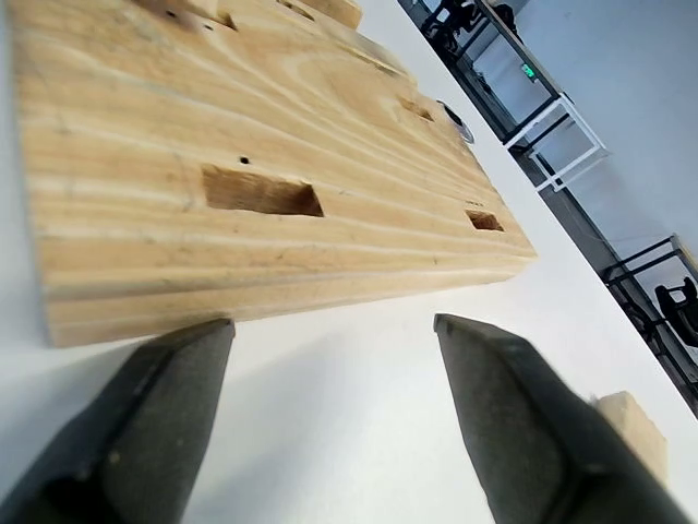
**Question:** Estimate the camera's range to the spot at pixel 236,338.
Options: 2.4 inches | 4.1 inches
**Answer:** 4.1 inches

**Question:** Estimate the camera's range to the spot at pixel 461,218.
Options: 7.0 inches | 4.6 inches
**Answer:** 7.0 inches

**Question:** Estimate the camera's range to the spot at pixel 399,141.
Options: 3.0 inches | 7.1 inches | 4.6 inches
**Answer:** 7.1 inches

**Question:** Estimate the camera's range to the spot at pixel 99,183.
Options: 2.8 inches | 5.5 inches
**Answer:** 2.8 inches

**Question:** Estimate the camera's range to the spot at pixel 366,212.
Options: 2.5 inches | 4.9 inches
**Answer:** 4.9 inches

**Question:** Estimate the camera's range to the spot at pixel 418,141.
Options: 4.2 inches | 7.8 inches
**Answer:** 7.8 inches

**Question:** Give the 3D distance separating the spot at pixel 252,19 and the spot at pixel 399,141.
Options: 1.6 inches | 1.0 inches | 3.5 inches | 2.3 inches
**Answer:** 3.5 inches

